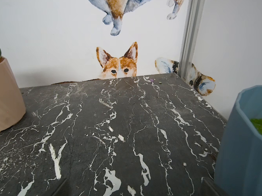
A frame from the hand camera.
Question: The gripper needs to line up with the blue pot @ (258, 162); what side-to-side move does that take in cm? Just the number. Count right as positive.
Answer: 9.4

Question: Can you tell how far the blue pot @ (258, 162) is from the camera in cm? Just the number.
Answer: 10.1

